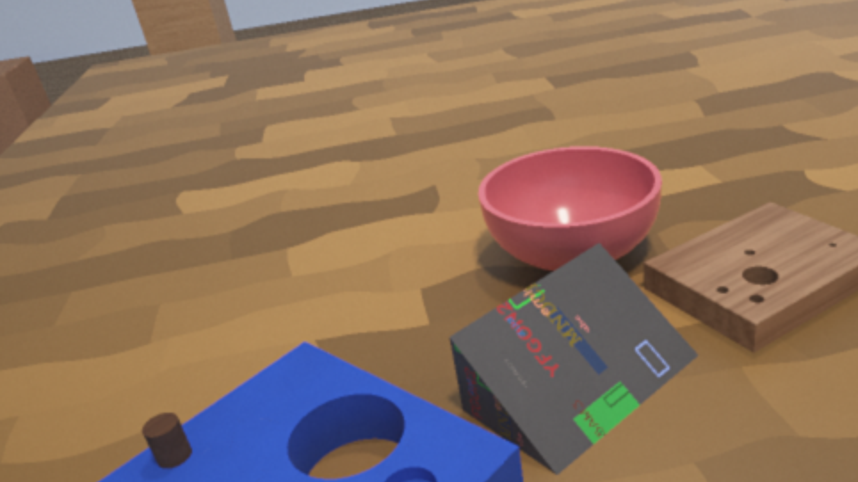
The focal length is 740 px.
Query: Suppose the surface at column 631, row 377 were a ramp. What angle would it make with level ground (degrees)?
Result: 36
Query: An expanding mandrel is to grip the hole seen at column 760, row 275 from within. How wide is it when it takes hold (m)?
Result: 0.019
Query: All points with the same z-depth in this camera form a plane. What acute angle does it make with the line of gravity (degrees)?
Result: 28
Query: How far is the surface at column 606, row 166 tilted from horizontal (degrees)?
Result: 83
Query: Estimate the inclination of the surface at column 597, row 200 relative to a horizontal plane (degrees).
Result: 50
